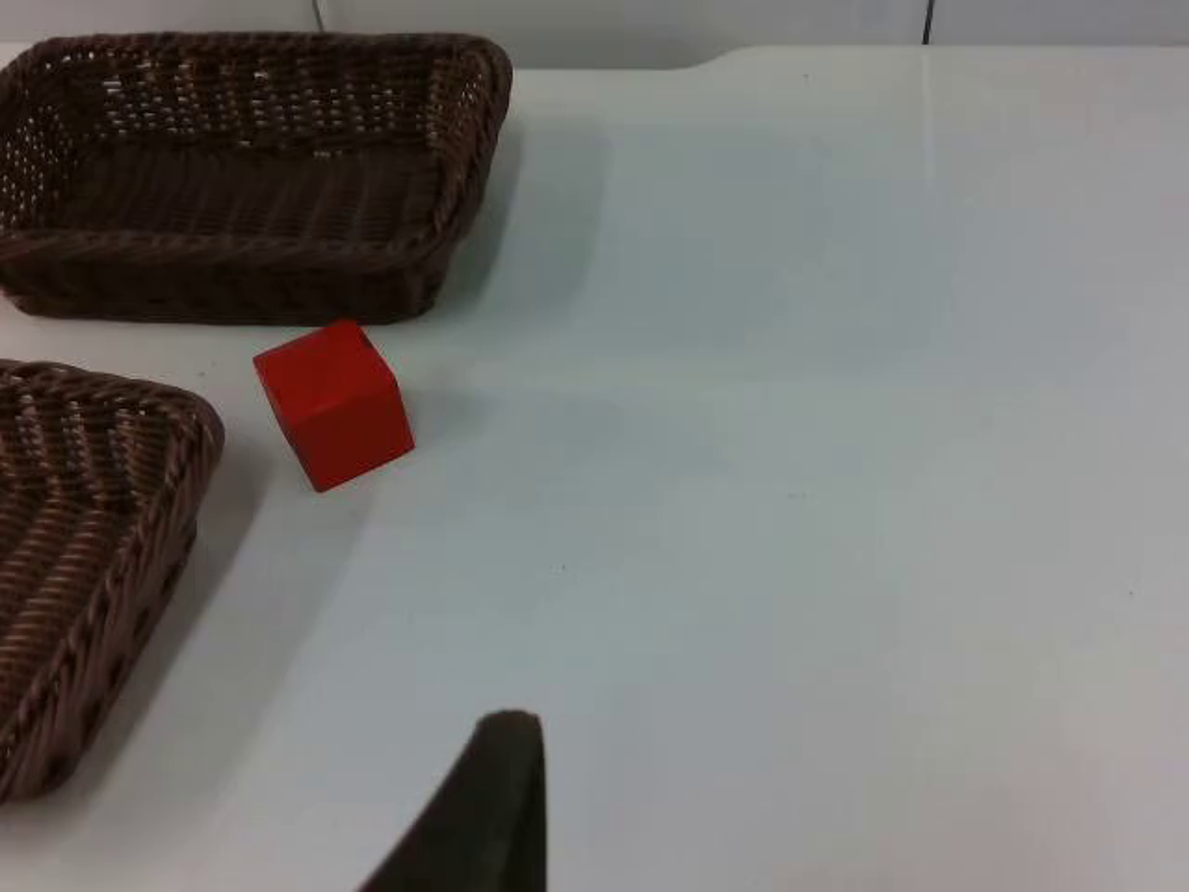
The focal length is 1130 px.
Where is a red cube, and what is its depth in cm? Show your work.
Pixel: (331, 389)
Endpoints: (306, 334), (369, 469)
Size in the image = √((369 - 306)² + (469 - 334)²) = 149 px
True size ≈ 6.6 cm
Depth = focal length × true size / size in the image = 1130 × 6.6 / 149 = 50.1 cm
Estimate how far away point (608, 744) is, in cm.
42.3
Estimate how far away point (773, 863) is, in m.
0.39
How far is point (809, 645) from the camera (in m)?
0.45
